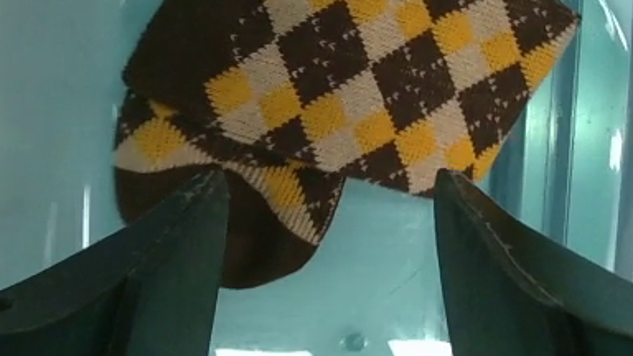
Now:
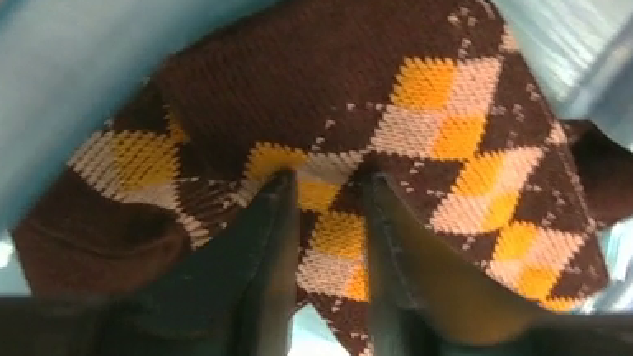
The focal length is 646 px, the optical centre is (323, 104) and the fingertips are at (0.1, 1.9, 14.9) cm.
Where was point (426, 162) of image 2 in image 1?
[314, 17]
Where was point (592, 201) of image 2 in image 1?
out of view
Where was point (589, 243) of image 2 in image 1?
out of view
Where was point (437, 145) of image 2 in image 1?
[313, 1]
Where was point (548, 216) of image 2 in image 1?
out of view
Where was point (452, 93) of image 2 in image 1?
out of view
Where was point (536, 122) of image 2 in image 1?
out of view
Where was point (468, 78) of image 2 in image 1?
out of view
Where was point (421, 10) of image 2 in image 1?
out of view
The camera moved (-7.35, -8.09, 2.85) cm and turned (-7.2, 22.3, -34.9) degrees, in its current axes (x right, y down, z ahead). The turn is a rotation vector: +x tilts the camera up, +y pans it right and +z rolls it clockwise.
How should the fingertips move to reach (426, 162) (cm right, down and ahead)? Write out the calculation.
Match in image 1: (314, 17)
Lens distortion: small
With the camera's turn undone = (314, 17) rotated by (7.2, -22.3, 34.9) degrees = (146, -140)
Disparity in y = -140 - 162 = -302 px
Pixels from centre = -140 - 104 = -244 px
Depth = (focal length * move down - pixels from centre * move ahead) / disparity = (646 * (-8.09) - (-244) * 2.85) / (-302) = (-5226.14 - (-695.4)) / (-302) = -4530.74 / (-302) = 15.0 cm
Right of the camera = (x - centre x) * depth / focal length = (426 - 323) * 15.0 / 646 = 2.4 cm
Down from the camera = (y - centre y) * depth / focal length = (162 - 104) * 15.0 / 646 = 1.3 cm
From the fingertips = (right, down, depth) - fingertips = (2.4, 1.3, 15.0) - (0.1, 1.9, 14.9) = (2.3, -0.6, 0.1) cm
Would closing now pinch that exact spot? maybe
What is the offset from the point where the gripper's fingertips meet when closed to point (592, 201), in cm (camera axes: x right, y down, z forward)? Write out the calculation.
Match in image 1: out of view, so can't triangulate
Depth by eye ≈ 17.6 cm
Right of the camera = (x - centre x) * depth / focal length = (592 - 323) * 17.6 / 646 = 7.3 cm
Down from the camera = (y - centre y) * depth / focal length = (201 - 104) * 17.6 / 646 = 2.6 cm
From the fingertips = (right, down, depth) - fingertips = (7.3, 2.6, 17.6) - (0.1, 1.9, 14.9) = (7.2, 0.7, 2.7) cm
Would closing now pinch that exact spot? no
